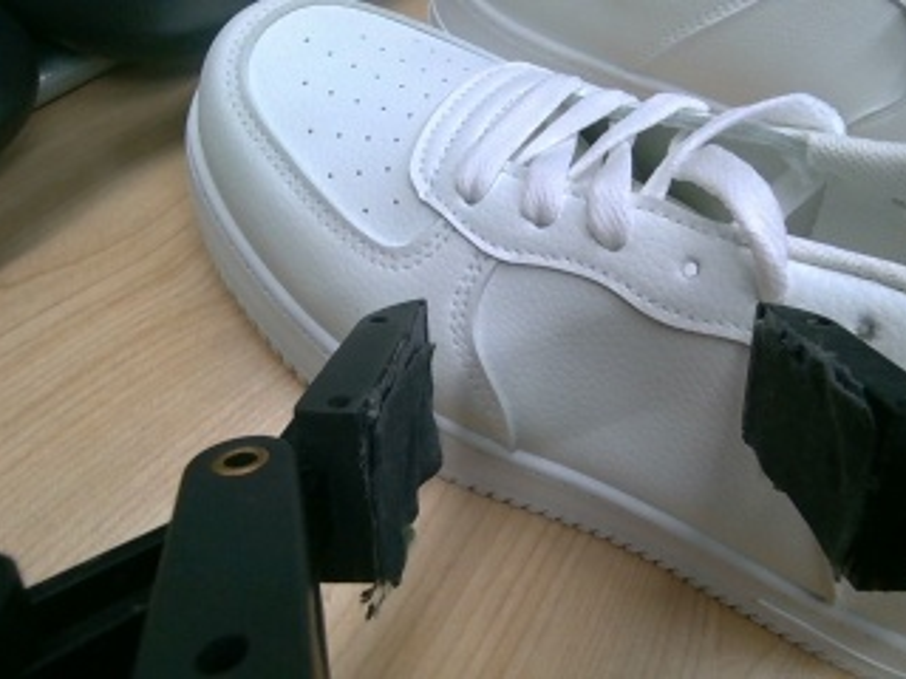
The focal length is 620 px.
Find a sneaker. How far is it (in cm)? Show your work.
Pixel: (423, 171)
Edges: (542, 510), (732, 112)
Span in pixels = √((732 - 542)² + (510 - 112)²) = 441 px
Physical span ≈ 10.6 cm
Depth = focal length × physical span / span in pixels = 620 × 10.6 / 441 = 14.9 cm
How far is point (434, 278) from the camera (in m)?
0.135
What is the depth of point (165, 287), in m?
0.175
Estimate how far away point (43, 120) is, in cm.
19.0
